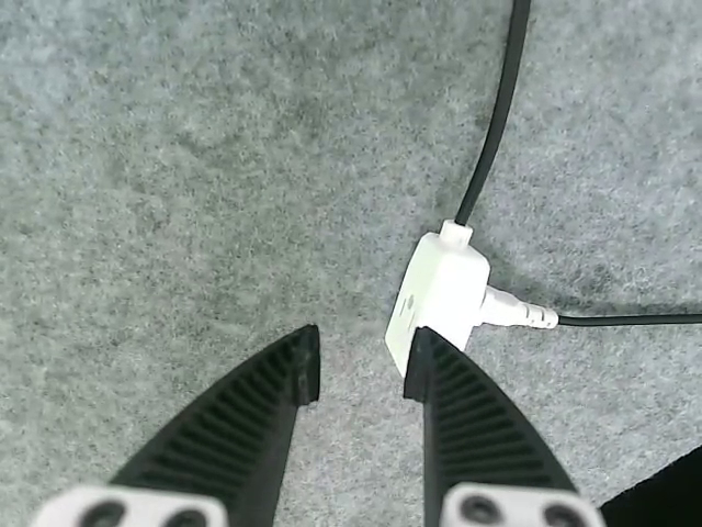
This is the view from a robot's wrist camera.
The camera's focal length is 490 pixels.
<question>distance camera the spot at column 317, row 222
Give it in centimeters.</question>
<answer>I'd estimate 19.0 cm.</answer>
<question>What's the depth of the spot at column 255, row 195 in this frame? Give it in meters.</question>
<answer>The depth is 0.186 m.</answer>
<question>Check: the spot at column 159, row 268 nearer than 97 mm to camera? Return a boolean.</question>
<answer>false</answer>
